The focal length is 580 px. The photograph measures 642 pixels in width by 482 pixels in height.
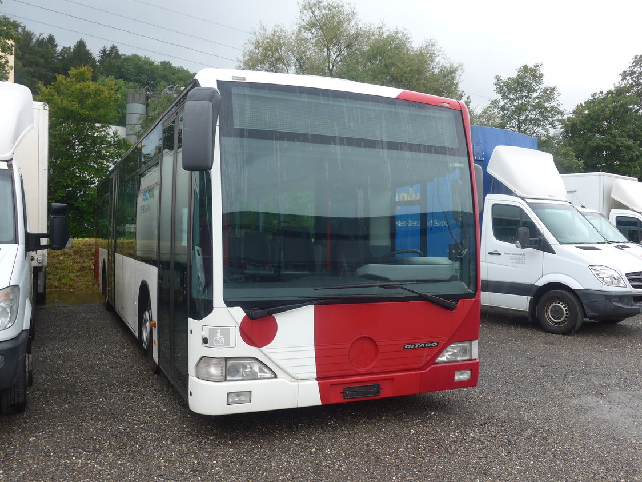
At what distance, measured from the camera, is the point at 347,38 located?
36.4 m

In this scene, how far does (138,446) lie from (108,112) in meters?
18.9

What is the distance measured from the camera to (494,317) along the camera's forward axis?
1111 cm

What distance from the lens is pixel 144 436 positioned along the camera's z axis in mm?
4527

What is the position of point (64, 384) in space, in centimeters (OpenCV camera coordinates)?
(-265, 148, 598)

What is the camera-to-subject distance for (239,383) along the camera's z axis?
4096mm

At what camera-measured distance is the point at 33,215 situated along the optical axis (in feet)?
28.8

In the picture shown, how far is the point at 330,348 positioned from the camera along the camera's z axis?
435cm

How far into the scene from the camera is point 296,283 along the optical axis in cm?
422

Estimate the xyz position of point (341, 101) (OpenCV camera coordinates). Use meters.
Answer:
(0.17, -1.11, 4.60)

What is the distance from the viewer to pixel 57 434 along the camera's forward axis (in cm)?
457

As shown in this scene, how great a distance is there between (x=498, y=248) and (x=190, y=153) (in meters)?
7.27

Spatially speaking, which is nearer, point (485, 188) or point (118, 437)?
point (118, 437)

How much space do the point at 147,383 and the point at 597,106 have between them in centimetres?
3505

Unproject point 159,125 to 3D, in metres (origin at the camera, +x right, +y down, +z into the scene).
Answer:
(-1.67, -1.19, 5.95)

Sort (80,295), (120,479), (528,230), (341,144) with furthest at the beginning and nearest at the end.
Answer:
(80,295), (528,230), (341,144), (120,479)

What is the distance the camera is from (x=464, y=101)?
125 ft

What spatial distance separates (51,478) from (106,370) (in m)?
2.93

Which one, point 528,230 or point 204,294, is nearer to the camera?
point 204,294

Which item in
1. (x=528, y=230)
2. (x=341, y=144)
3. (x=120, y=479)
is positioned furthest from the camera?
(x=528, y=230)

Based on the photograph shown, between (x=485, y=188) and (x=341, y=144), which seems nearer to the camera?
(x=341, y=144)

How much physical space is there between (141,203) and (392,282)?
3622 mm

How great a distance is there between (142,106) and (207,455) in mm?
39546
